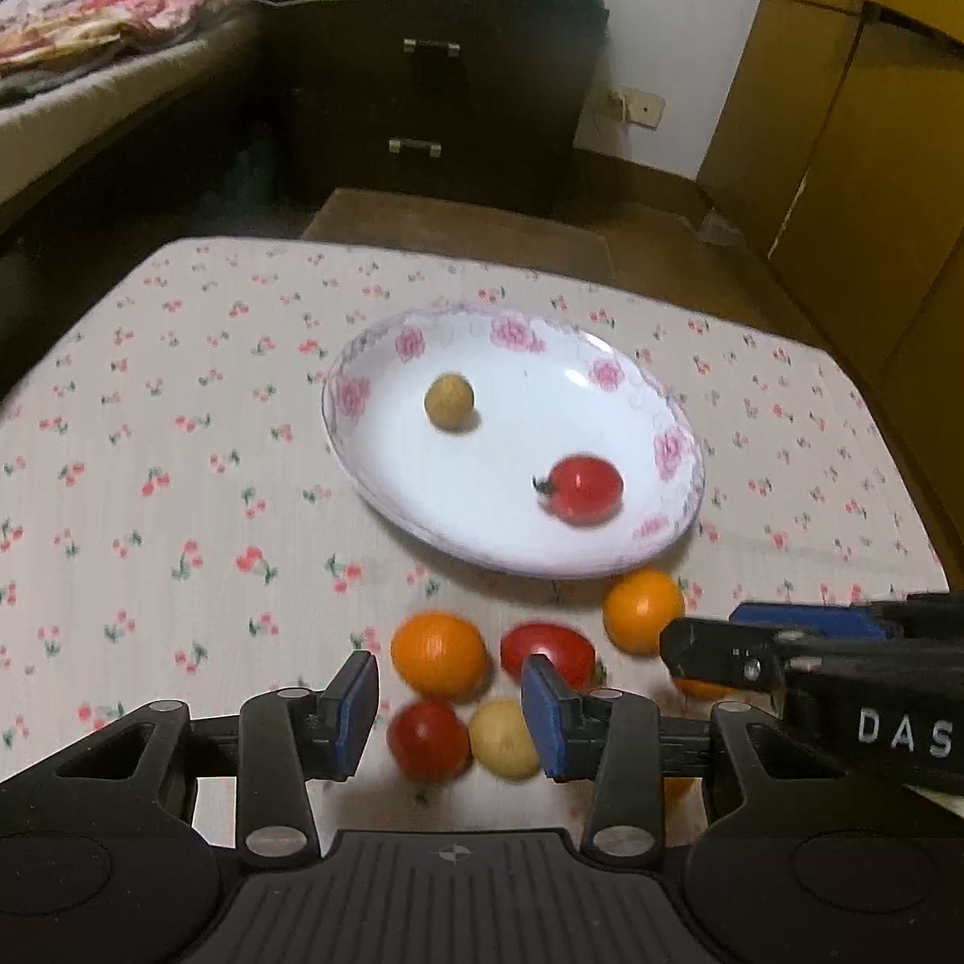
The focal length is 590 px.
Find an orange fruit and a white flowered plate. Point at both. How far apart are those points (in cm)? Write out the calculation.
Orange fruit: at (439, 655), depth: about 19.7 cm
White flowered plate: at (554, 392), depth: about 32.7 cm
Difference across the image: about 13.6 cm
Depth difference = 32.7 - 19.7 = 13.0 cm
Straight-line distance = sqrt(difference across the image^2 + depth difference^2) = sqrt(13.6^2 + 13.0^2) = 18.8 cm
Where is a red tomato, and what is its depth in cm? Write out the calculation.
Location: (426, 737)
Edges: (395, 761), (463, 724)
Apparent size = sqrt((463 - 395)^2 + (761 - 724)^2) = 77 px
Actual size: about 2.6 cm
Depth = focal length * actual size / apparent size = 590 * 2.6 / 77 = 19.9 cm
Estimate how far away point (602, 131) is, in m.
1.176
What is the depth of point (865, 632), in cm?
14.5
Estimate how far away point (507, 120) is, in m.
0.846
